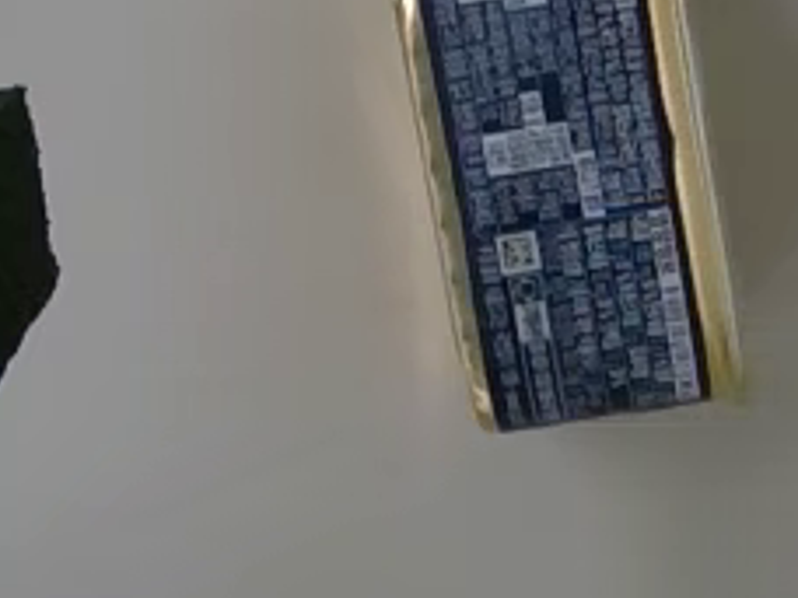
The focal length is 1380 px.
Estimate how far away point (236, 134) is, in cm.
28.5
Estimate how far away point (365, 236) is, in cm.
28.9
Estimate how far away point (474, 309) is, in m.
0.24
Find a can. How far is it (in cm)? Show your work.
Pixel: (544, 19)
Edge pixels: (427, 182), (704, 135)
Apparent size = sqrt((704 - 427)^2 + (182 - 135)^2) = 281 px
True size: about 4.9 cm
Depth = focal length * true size / apparent size = 1380 * 4.9 / 281 = 24.1 cm
